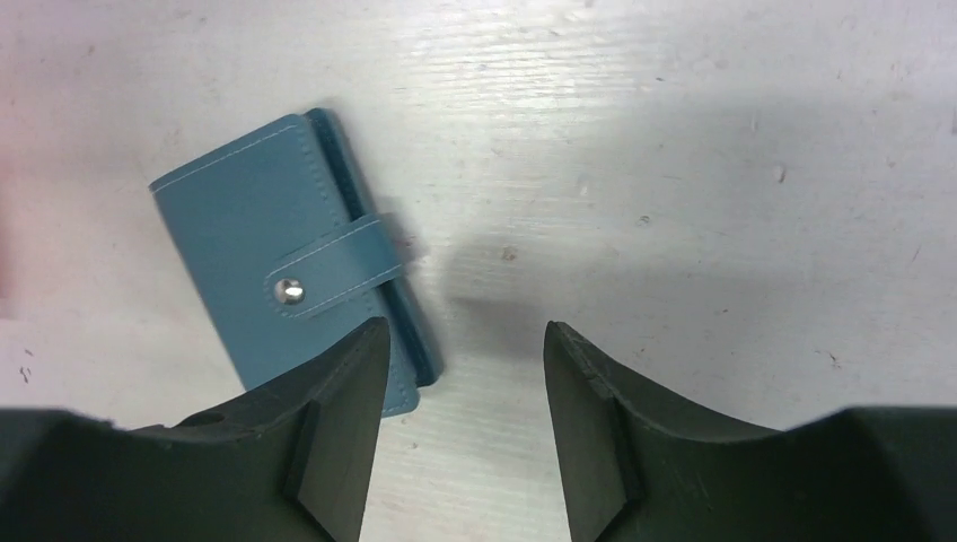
Operator: Someone who gets it right says the round metal stud is on which side of the gripper in the camera view, right or left?
Robot: Left.
Operator: Which side should I shove the small blue stitched card holder at pixel (x=273, y=225) from, left or right, so it slides out of the frame across the more distant side edge?
Robot: Left.
Operator: If I push the round metal stud from its right side, will it move away from the centre or toward the centre of the photo?
Robot: Away from the centre.
